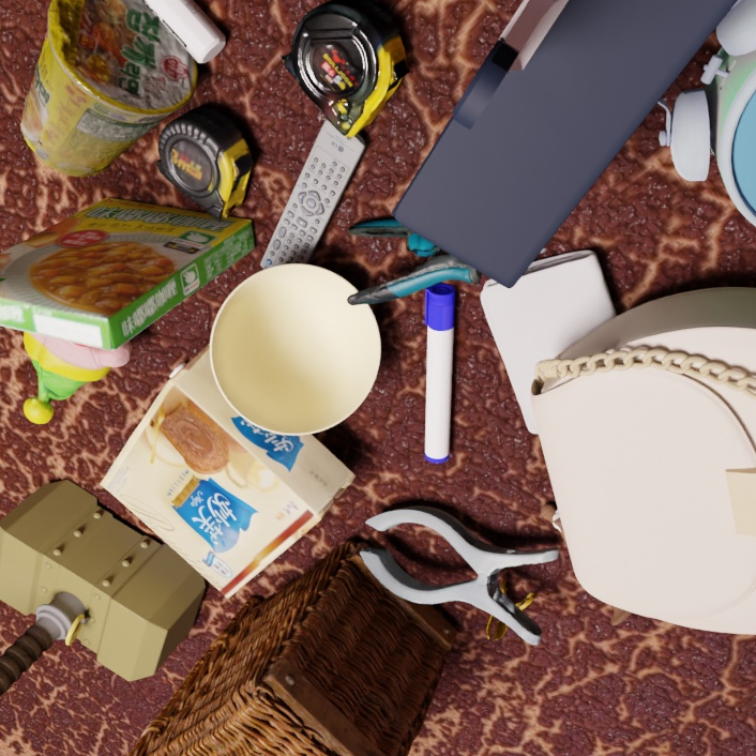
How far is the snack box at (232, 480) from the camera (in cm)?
80.4
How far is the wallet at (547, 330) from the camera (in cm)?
65.3
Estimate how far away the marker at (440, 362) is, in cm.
71.1
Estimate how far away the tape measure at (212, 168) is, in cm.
68.3
